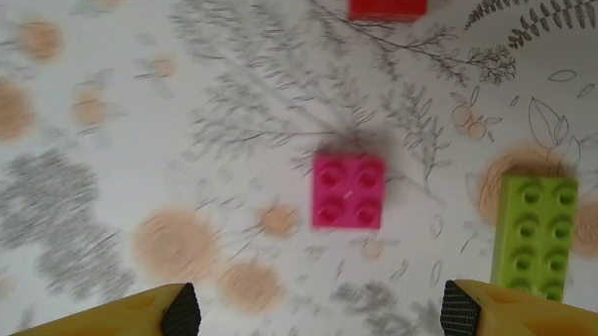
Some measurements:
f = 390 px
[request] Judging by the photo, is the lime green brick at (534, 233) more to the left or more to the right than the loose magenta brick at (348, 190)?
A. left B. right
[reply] B.
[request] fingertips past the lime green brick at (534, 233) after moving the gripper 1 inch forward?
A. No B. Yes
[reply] A.
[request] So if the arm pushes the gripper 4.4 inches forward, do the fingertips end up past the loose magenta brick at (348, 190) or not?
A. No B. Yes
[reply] B.
